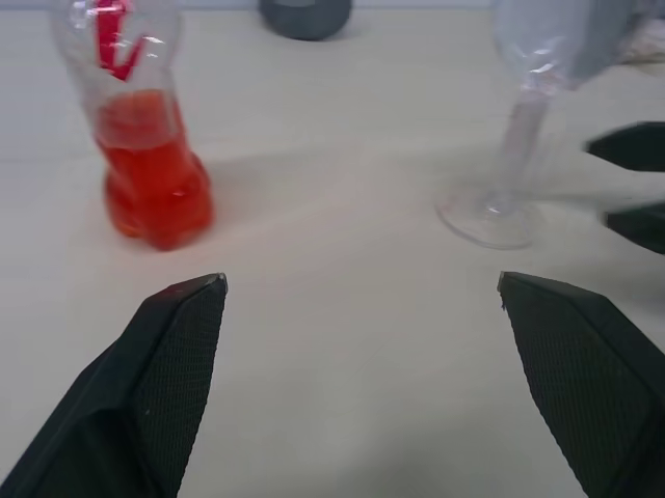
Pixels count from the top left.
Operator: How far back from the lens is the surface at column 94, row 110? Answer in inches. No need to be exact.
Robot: about 7 in
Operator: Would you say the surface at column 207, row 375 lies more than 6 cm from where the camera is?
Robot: yes
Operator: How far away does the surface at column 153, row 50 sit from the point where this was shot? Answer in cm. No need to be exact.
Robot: about 18 cm
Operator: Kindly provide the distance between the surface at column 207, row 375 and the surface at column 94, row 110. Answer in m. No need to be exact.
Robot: about 0.16 m
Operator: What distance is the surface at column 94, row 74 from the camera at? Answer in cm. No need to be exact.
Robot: about 17 cm
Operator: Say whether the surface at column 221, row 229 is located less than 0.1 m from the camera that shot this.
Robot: no
